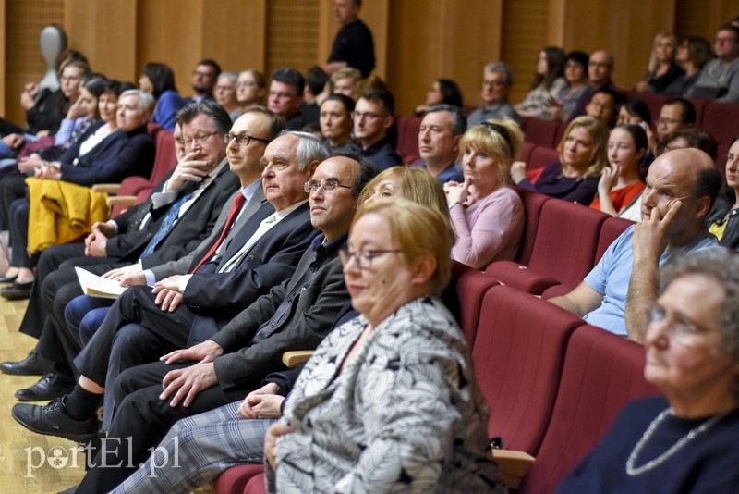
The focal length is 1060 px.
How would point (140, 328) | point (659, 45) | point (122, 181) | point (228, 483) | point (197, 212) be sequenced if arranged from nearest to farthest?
point (228, 483), point (140, 328), point (197, 212), point (122, 181), point (659, 45)

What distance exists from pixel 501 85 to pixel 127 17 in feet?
12.5

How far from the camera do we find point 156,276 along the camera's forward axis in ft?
13.1

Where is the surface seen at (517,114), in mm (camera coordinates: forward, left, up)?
(7613, -1068, 955)

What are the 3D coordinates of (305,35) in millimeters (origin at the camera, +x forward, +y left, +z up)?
(10016, 608, 2000)

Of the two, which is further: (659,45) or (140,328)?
(659,45)

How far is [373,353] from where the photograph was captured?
1.94 meters

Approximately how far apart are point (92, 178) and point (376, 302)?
167 inches

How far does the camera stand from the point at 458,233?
4109 millimetres

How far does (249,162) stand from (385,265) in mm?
2080

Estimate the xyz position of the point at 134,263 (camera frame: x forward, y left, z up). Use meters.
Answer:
(4.55, 1.01, -0.07)

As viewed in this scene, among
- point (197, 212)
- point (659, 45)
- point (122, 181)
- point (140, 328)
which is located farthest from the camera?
point (659, 45)

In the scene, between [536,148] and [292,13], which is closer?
[536,148]

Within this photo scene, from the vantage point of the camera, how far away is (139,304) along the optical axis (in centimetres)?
351

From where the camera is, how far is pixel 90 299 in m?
4.03

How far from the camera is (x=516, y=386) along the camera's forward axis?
2.40 meters

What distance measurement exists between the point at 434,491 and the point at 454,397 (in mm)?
165

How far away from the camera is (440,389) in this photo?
1823 millimetres

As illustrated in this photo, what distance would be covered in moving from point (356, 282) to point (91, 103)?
205 inches

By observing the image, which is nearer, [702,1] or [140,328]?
[140,328]

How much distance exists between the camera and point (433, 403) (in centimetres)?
179

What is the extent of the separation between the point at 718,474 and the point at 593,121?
383 cm

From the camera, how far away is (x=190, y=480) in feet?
8.57
